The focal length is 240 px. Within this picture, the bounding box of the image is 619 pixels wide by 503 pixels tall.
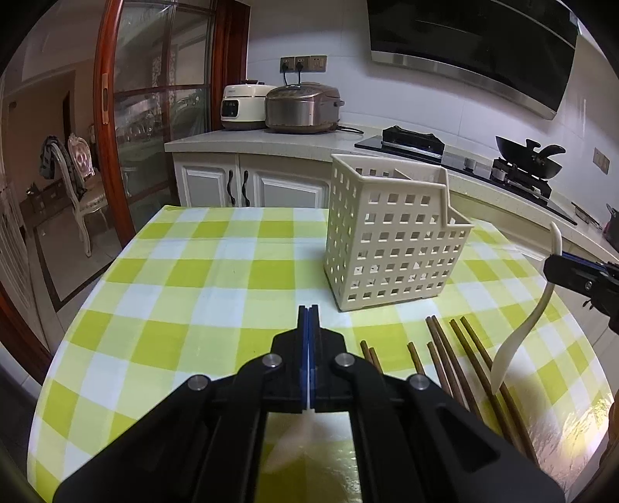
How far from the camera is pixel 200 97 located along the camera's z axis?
3.409 feet

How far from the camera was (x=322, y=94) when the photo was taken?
0.736 meters

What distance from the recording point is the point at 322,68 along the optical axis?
92.4cm

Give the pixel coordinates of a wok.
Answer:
(530, 157)

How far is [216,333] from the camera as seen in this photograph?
0.715ft

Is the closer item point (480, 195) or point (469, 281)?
point (469, 281)

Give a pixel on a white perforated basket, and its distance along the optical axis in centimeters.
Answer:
(391, 240), 20.4 centimeters

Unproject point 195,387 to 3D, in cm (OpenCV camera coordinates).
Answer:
(-3.8, 4.4, 6.4)

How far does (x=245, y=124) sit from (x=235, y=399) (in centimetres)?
109.0

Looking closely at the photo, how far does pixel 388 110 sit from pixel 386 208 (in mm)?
1031

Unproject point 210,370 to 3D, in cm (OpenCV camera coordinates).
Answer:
(-8.8, 10.3, 18.3)

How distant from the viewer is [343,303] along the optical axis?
0.797 ft

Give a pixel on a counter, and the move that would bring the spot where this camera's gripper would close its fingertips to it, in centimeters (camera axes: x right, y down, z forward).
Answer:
(271,139), offset (-11.6, -39.1, 54.5)

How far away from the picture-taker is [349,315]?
249 mm

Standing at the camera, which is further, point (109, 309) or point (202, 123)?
point (202, 123)

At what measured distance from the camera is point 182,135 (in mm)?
1044

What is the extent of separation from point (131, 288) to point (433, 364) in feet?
1.217

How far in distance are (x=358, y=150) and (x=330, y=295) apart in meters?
0.454

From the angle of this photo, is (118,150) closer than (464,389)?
No

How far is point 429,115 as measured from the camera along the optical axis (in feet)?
2.819

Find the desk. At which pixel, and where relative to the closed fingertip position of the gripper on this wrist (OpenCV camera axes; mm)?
(217, 271), offset (-119, -13, 165)
